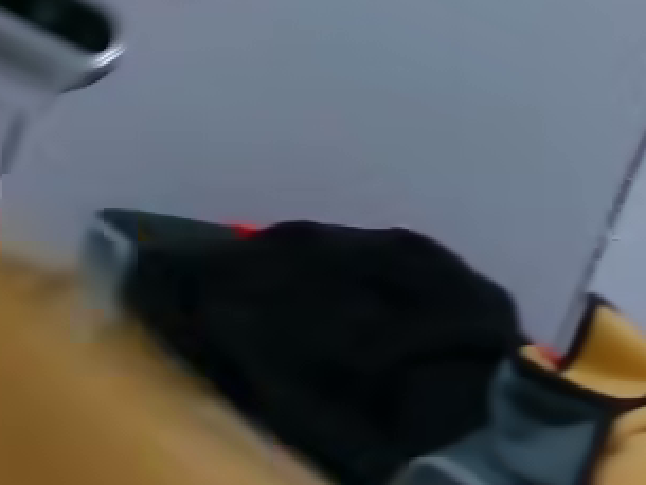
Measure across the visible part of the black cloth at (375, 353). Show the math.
Real span ~ 17.2 cm
Opposite edges: (226, 238), (474, 429)
Span in the image = sqrt((474 - 226)**2 + (429 - 238)**2) = 313 px
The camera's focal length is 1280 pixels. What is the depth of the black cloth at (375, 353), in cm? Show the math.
Distance from the camera = focal length * real span / span in the image = 1280 * 17.2 / 313 = 70.3 cm
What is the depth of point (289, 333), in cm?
62.8
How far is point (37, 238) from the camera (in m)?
0.842
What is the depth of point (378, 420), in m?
0.625
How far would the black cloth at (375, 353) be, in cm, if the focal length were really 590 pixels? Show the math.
Distance from the camera = focal length * real span / span in the image = 590 * 17.2 / 313 = 32.4 cm
